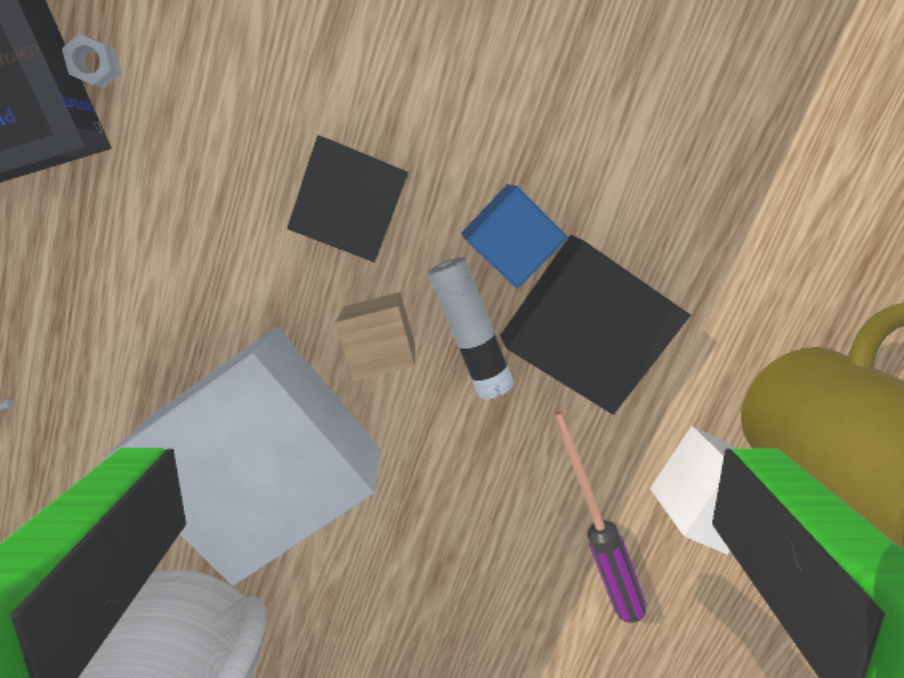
[INFO] jaw alignment to the block at (x=693, y=486): 0.117 m to the right, 0.100 m down.
[INFO] jaw alignment to the screwdriver at (x=607, y=544): 0.081 m to the right, 0.138 m down.
[INFO] jaw alignment to the cube at (x=513, y=235): 0.026 m to the right, 0.023 m up.
